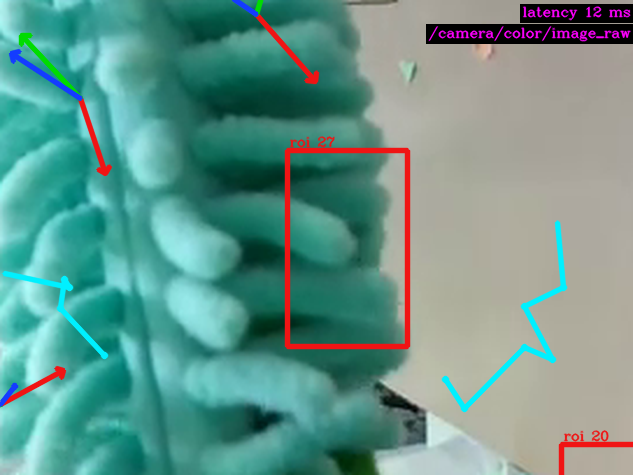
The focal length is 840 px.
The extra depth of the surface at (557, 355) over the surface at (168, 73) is 47 cm.
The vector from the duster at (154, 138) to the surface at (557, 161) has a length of 49 cm.
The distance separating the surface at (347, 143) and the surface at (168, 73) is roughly 3 cm.
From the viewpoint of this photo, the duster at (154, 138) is 11 cm away.
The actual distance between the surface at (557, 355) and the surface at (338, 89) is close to 50 cm.
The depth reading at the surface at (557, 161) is 56 cm.
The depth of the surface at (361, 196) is 13 cm.
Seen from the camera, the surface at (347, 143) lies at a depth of 12 cm.
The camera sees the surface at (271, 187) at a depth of 12 cm.
